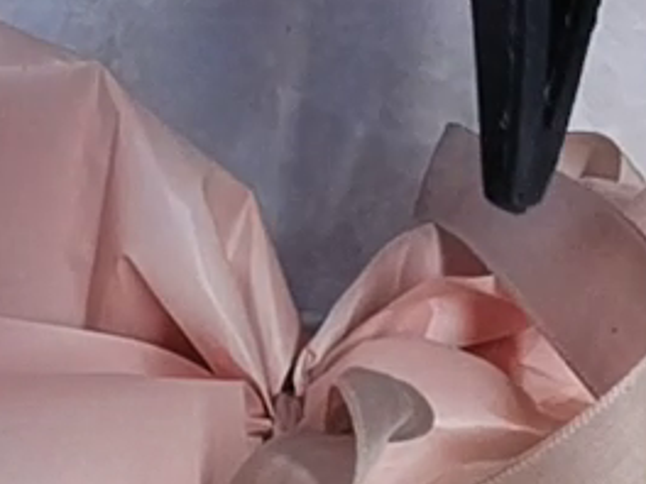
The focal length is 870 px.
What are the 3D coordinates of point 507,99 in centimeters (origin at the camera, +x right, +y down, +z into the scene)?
(2.6, -2.0, 11.7)

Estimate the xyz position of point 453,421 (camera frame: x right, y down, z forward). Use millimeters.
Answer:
(20, 28, 129)

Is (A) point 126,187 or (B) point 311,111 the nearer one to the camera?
(A) point 126,187

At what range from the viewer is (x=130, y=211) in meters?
0.156

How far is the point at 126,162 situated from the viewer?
15.8 centimetres

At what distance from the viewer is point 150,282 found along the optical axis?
155 millimetres

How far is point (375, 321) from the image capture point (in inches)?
5.97

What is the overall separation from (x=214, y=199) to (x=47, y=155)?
0.110 feet

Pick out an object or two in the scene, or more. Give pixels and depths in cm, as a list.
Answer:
- ribbon (586, 424): 12.0 cm

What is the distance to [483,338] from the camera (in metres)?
0.157

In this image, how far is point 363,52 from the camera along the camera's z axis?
0.276 metres

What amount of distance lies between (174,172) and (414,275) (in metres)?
0.048

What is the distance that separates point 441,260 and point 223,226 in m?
0.042

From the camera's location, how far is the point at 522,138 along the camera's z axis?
0.120 m

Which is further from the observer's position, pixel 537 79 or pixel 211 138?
pixel 211 138

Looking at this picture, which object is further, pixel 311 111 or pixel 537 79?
pixel 311 111

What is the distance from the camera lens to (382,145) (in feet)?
0.837

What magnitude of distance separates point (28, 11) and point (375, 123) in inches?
4.93
